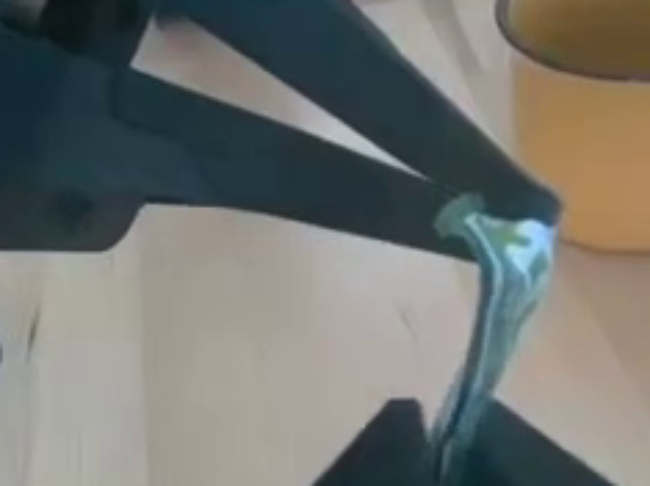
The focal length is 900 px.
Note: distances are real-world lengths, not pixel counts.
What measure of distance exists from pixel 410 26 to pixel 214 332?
263mm

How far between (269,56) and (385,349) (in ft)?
0.90

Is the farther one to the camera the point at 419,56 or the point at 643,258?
the point at 419,56

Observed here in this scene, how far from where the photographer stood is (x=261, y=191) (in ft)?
0.36

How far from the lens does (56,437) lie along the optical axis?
1.191 feet

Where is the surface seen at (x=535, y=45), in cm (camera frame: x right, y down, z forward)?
(9.0, -8.4, 38.5)

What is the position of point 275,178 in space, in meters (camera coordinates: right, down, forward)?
(-0.006, -0.008, 0.110)

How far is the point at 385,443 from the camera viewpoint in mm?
90

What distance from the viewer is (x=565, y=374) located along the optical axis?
343mm

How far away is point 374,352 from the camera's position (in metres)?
0.37

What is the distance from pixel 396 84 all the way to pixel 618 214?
0.929 ft

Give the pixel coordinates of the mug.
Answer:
(648, 56)

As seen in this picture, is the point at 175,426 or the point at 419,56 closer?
the point at 175,426

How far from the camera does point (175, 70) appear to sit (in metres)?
0.57

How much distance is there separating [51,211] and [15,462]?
252mm

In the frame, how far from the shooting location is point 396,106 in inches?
4.13

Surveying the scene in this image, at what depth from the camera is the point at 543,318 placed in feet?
1.20
